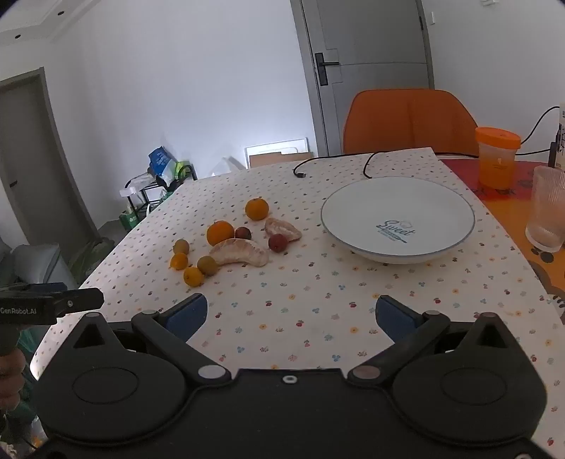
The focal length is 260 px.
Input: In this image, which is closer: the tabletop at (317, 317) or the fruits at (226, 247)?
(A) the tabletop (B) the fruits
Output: (A)
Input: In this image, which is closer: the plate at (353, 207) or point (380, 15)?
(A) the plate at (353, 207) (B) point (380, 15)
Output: (A)
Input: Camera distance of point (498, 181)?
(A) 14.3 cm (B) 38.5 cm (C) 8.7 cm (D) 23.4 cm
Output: (B)
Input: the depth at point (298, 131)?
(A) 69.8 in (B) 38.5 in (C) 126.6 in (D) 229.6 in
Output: (A)
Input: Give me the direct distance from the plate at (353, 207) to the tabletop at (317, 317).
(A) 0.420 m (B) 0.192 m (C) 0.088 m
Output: (B)
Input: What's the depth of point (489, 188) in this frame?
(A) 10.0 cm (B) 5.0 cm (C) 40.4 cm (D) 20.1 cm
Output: (C)
